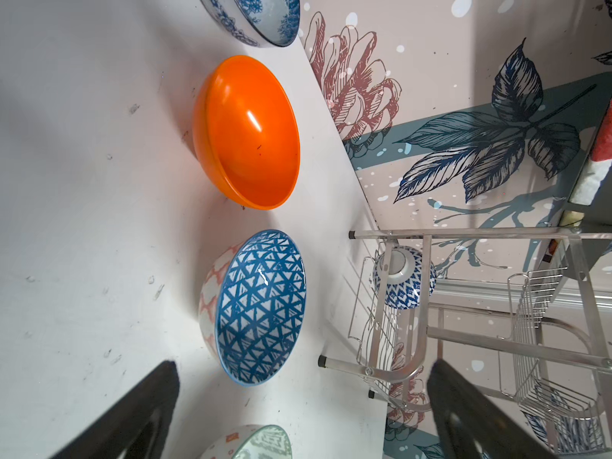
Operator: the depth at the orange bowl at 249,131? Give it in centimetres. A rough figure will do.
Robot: 25 centimetres
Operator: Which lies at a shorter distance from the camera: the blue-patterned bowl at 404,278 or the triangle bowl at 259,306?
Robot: The triangle bowl
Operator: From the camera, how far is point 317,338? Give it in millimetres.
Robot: 410 millimetres
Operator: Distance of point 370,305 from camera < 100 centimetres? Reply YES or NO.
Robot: YES
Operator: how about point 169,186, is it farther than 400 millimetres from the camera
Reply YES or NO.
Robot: NO
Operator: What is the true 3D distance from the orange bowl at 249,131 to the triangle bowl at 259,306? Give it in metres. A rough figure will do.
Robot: 0.16 metres
